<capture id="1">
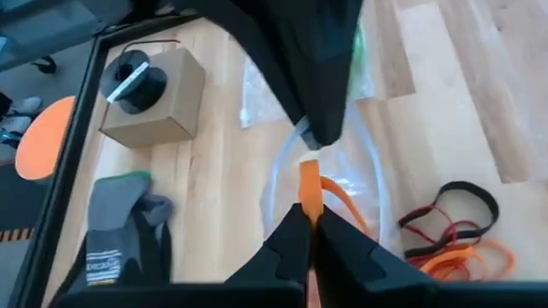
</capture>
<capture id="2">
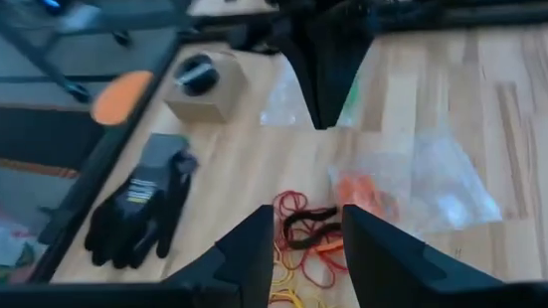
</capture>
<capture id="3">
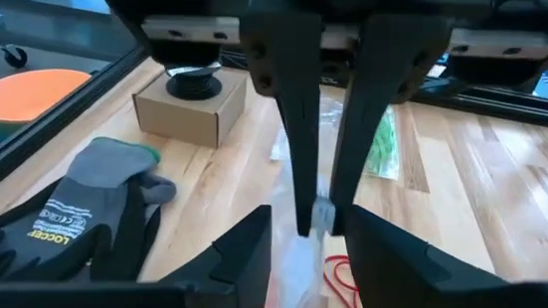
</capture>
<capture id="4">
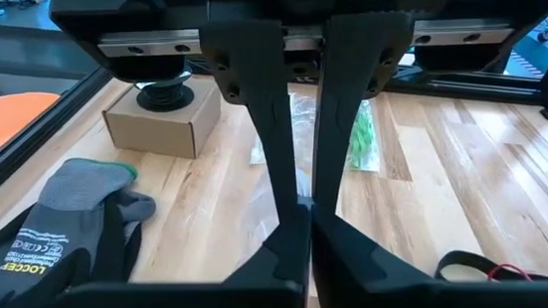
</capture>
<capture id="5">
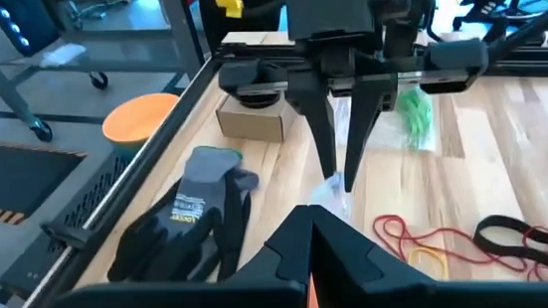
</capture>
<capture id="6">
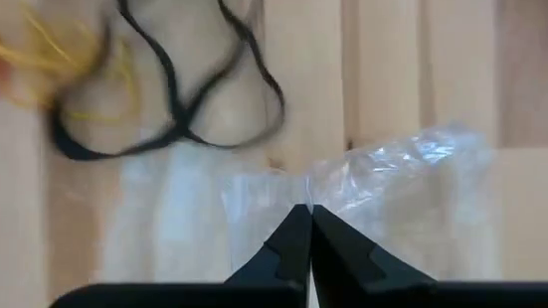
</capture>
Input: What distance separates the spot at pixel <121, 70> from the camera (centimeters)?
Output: 18.8
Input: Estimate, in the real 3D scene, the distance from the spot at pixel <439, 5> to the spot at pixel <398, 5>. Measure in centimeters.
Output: 2.4
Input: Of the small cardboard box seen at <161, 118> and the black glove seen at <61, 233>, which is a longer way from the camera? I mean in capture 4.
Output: small cardboard box
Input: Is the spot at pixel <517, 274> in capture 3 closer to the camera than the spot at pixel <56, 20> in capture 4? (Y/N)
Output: N
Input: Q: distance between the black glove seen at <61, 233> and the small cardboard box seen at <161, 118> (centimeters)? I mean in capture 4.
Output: 14.9
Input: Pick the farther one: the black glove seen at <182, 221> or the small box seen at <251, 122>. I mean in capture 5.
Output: small box
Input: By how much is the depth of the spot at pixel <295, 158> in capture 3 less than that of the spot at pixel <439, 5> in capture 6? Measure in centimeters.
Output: 7.0
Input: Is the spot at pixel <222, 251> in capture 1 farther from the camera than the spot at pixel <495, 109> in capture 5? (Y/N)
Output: N
